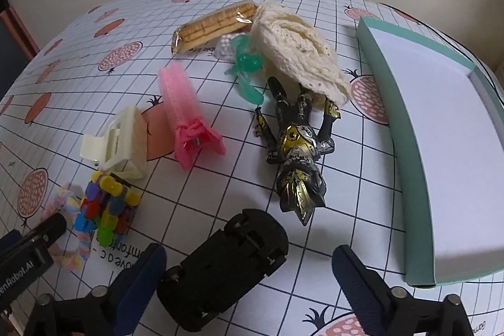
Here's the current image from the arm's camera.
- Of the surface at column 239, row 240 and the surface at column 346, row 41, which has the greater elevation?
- The surface at column 239, row 240
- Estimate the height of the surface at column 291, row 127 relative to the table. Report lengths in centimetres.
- 2.9 centimetres
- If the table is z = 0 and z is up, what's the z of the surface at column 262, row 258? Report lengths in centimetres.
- 2.4 centimetres
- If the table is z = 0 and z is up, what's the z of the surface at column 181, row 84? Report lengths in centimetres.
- 2.3 centimetres
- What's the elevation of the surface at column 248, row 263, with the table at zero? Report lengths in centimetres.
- 2.5 centimetres
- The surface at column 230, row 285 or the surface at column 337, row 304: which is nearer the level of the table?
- The surface at column 337, row 304
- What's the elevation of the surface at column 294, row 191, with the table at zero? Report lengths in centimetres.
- 3.0 centimetres
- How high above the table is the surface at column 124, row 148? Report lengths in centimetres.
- 3.3 centimetres
